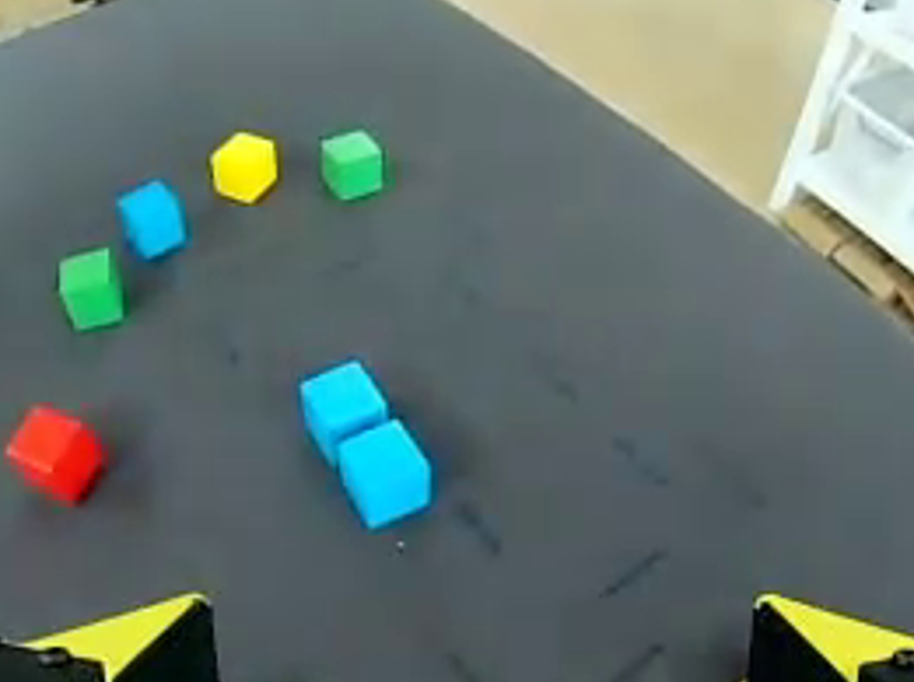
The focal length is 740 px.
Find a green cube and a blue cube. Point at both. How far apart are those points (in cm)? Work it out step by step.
Green cube: pixel (85, 278), depth ≈ 35.5 cm
Blue cube: pixel (383, 463), depth ≈ 30.1 cm
Gap across the image ≈ 19.8 cm
Depth gap = 35.5 - 30.1 = 5.4 cm
Total distance = sqrt(gap across the image^2 + depth gap^2) = sqrt(19.8^2 + 5.4^2) = 20.5 cm
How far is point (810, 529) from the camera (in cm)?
33.2
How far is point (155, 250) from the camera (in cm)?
40.6
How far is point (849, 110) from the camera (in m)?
1.449
